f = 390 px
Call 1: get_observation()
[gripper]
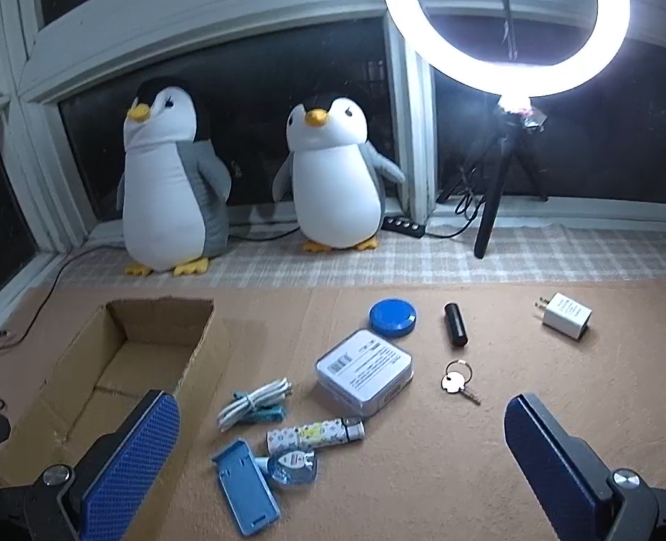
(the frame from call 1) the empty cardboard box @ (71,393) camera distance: 34 cm.
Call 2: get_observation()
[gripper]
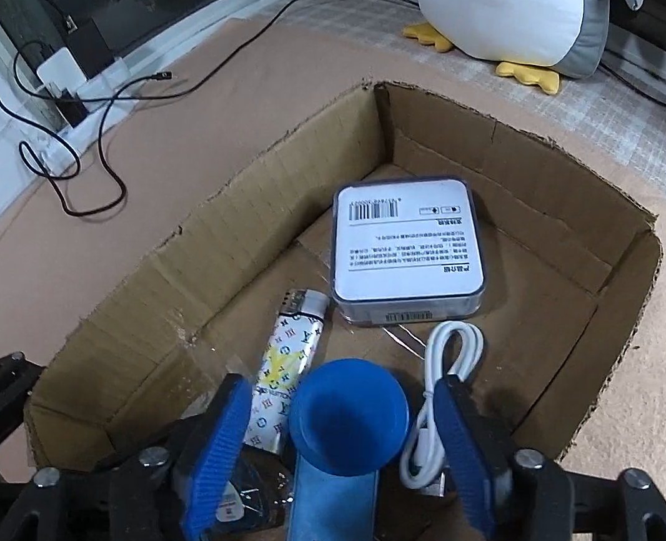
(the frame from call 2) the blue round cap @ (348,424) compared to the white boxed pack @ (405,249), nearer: The blue round cap.
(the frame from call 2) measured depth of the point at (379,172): 23 cm.
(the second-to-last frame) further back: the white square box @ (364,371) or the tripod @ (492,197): The tripod.
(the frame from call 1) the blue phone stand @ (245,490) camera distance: 26 cm.
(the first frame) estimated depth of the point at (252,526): 24 cm.
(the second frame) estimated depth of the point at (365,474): 15 cm.
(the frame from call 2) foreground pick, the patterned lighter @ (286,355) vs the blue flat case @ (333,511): The blue flat case.
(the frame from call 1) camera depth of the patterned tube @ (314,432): 30 cm.
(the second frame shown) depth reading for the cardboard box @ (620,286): 14 cm.
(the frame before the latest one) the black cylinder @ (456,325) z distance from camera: 37 cm.
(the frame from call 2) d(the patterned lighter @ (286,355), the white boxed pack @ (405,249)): 7 cm.
